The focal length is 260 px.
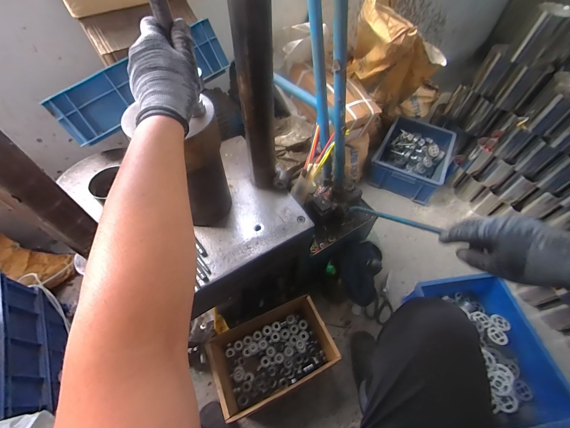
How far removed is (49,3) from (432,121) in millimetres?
1526

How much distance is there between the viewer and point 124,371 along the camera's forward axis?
0.178 m

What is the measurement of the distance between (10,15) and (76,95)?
287mm

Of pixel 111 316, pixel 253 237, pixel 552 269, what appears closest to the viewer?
pixel 111 316

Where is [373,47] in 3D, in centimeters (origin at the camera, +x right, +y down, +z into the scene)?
(33.4, -62.9, 99.1)

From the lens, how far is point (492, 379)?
65.7 cm

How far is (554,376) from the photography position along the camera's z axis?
71.6 cm

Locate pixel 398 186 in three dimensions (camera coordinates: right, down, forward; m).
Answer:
(0.509, -0.125, 1.177)

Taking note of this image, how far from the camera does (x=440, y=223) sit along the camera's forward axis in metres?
1.154

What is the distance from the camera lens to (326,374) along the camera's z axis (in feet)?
2.666

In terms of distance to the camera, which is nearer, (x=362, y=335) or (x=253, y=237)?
(x=253, y=237)

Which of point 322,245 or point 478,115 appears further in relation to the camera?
point 478,115

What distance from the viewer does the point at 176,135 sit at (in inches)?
12.34

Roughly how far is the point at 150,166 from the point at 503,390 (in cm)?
91.0

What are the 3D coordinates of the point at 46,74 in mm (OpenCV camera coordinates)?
(-672, -393, 741)

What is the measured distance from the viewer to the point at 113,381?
0.173m

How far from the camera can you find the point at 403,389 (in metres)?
0.425

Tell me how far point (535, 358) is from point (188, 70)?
110.5cm

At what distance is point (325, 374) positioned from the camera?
81.5cm

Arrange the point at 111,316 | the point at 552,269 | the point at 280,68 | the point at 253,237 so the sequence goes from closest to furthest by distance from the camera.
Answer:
the point at 111,316, the point at 552,269, the point at 253,237, the point at 280,68

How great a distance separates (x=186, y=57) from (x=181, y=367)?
342mm

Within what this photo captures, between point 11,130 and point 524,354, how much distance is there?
163.4 cm

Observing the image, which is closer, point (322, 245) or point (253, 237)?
point (253, 237)
